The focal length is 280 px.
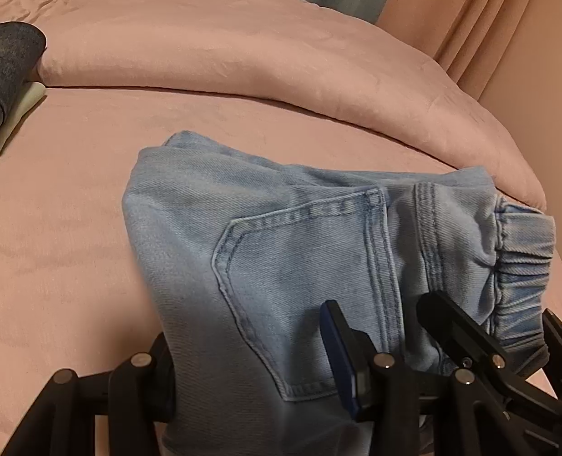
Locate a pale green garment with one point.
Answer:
(14, 118)

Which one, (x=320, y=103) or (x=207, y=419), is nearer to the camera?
(x=207, y=419)

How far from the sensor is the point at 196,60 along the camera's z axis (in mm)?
243

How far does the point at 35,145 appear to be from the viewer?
0.559 feet

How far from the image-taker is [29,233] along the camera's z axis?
0.132m

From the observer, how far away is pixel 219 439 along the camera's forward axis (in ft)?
0.257

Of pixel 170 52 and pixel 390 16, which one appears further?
pixel 390 16

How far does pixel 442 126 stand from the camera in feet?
1.110

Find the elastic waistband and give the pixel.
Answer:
(523, 252)

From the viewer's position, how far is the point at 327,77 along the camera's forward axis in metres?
0.288

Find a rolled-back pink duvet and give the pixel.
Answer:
(268,52)

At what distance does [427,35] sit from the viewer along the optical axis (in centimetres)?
75.9

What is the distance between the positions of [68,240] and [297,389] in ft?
0.532

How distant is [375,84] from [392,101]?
1.21 inches

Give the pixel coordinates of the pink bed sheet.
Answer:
(40,257)

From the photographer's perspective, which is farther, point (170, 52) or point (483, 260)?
point (170, 52)

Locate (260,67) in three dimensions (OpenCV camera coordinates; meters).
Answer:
(-0.020, -0.170, 0.260)

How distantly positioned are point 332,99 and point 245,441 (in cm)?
31.7

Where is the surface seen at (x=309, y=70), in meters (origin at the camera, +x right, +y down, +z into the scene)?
(0.034, -0.179, 0.280)

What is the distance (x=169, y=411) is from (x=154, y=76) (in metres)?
0.293

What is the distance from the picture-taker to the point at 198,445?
0.075 meters
